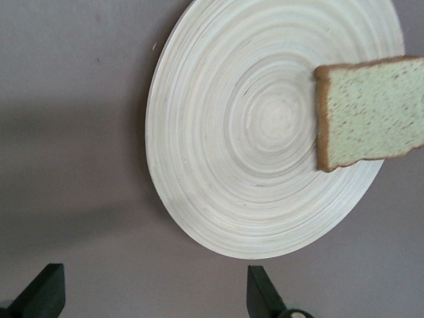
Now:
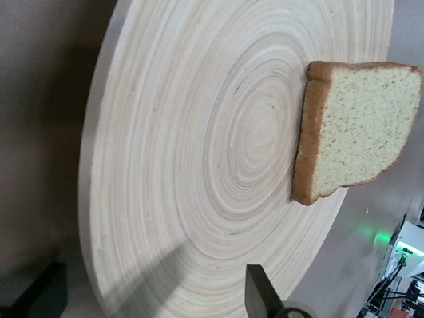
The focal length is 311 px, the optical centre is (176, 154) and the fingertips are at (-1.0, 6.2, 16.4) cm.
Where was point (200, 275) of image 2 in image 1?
[228, 205]
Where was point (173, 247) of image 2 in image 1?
[205, 182]
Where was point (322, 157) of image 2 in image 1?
[334, 135]
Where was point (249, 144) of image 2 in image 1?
[265, 126]
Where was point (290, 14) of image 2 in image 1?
[284, 41]
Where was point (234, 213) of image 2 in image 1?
[257, 172]
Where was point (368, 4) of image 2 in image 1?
[366, 17]
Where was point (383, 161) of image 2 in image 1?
[413, 140]
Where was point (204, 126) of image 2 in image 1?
[221, 115]
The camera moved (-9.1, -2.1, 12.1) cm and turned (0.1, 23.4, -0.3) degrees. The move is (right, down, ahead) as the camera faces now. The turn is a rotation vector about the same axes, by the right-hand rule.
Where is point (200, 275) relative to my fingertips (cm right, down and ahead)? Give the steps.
In image 1: (228, 205)
Lens distortion: small
Without the rotation = (228, 205) rotated by (-0.1, -23.4, 0.3) degrees = (99, 206)
Disparity in x = 99 - 200 = -101 px
Pixels from centre = 99 - 176 = -77 px
Depth = (focal length * move right - pixels from centre * move ahead) / disparity = (311 * (-9.1) - (-77) * 12.1) / (-101) = (-2830.1 - (-931.7)) / (-101) = -1898.4 / (-101) = 18.8 cm
Right of the camera = (x - centre x) * depth / focal length = (200 - 176) * 18.8 / 311 = 1.5 cm
Down from the camera = (y - centre y) * depth / focal length = (275 - 154) * 18.8 / 311 = 7.3 cm
From the fingertips = (right, down, depth) - fingertips = (1.5, 7.3, 18.8) - (-1.0, 6.2, 16.4) = (2.5, 1.1, 2.4) cm
Between the fingers? no
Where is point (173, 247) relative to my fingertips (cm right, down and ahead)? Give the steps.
In image 1: (205, 182)
Lens distortion: small
Without the rotation = (205, 182) rotated by (-0.1, -23.4, 0.3) degrees = (74, 184)
Disparity in x = 74 - 173 = -99 px
Pixels from centre = 74 - 176 = -102 px
Depth = (focal length * move right - pixels from centre * move ahead) / disparity = (311 * (-9.1) - (-102) * 12.1) / (-99) = (-2830.1 - (-1234.2)) / (-99) = -1595.9 / (-99) = 16.1 cm
Right of the camera = (x - centre x) * depth / focal length = (173 - 176) * 16.1 / 311 = -0.2 cm
Down from the camera = (y - centre y) * depth / focal length = (247 - 154) * 16.1 / 311 = 4.8 cm
From the fingertips = (right, down, depth) - fingertips = (-0.2, 4.8, 16.1) - (-1.0, 6.2, 16.4) = (0.8, -1.4, -0.3) cm
Between the fingers? maybe
